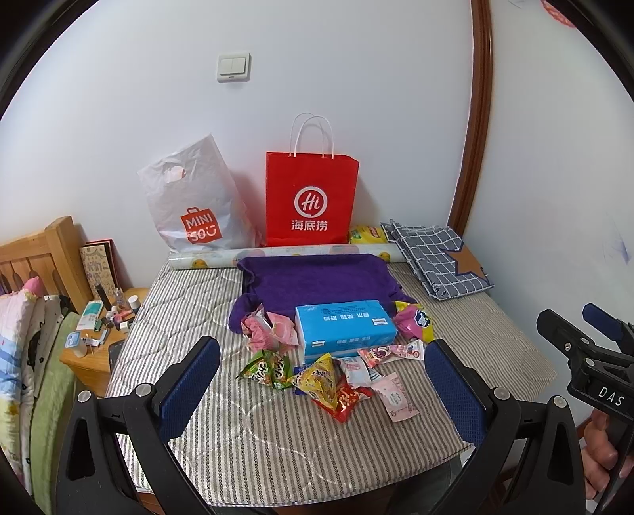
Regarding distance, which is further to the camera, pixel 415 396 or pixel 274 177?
pixel 274 177

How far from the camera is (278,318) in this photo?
38.6cm

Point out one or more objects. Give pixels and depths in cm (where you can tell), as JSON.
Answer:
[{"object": "folded checked cloth", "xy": [440, 258], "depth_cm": 67.2}, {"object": "blue tissue pack", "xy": [344, 327], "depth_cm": 37.3}, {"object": "red paper bag", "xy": [311, 198], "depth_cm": 60.3}, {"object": "cluttered wooden nightstand", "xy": [99, 337]}, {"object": "purple cloth tray", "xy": [317, 279], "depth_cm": 57.6}, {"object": "white plastic bag", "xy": [194, 202], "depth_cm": 49.5}]

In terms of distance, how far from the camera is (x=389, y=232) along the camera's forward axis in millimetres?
758

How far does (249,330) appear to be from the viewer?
0.359 meters

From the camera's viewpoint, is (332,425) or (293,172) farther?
(293,172)

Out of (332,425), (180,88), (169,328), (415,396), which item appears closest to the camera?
(332,425)

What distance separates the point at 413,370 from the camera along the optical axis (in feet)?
1.217

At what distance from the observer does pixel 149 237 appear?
0.656 metres

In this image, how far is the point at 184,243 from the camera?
0.548m

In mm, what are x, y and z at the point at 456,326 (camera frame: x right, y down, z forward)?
(299, 125, 477)

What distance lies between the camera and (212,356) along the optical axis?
0.095 m

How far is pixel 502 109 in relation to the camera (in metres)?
0.509

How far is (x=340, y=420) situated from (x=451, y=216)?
84.1cm

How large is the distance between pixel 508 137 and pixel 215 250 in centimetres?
95.0

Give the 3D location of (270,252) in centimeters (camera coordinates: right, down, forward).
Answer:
(-12.6, -4.2, 59.3)

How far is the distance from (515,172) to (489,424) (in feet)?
2.686

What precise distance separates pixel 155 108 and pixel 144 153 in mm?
138
